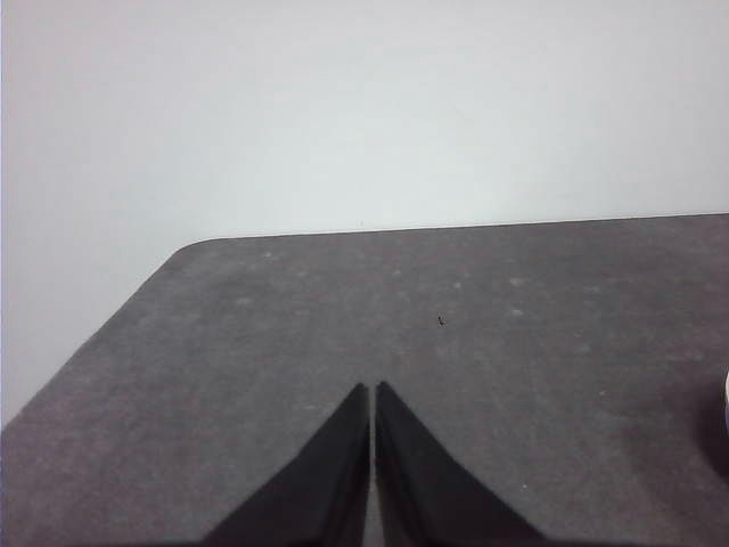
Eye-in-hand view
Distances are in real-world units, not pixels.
The distance from point (530,87) to point (383,500) is 668 millimetres.
Comparing point (383,500) with point (622,433), the nearer to the camera is point (383,500).
Point (401,176) sits 717 millimetres from the camera.
The distance between the lens and point (386,479) is 98 millimetres.
